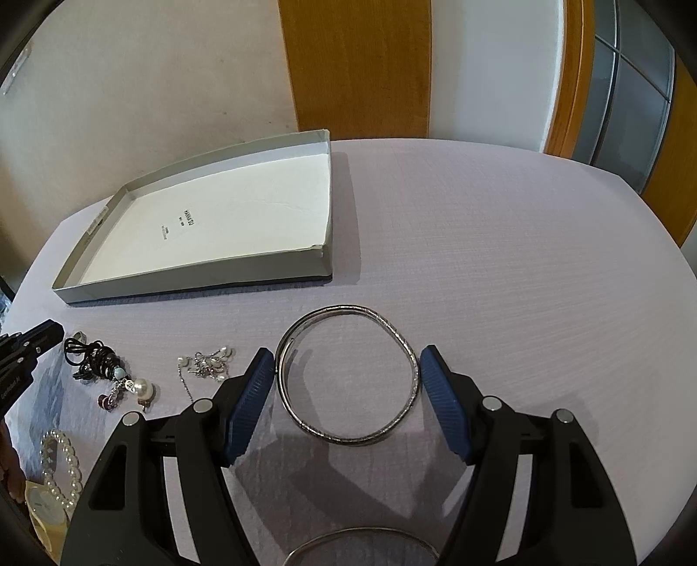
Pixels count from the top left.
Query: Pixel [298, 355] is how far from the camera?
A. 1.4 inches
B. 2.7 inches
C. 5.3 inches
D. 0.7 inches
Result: C
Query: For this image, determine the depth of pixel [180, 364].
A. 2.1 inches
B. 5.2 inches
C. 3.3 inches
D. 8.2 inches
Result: B
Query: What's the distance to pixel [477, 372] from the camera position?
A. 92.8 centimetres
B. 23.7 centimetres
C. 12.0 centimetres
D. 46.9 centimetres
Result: C
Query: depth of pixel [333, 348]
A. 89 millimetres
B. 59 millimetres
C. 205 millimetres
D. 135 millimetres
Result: D
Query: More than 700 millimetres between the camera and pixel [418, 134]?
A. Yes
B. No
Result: B
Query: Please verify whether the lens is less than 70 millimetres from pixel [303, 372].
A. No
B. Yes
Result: A
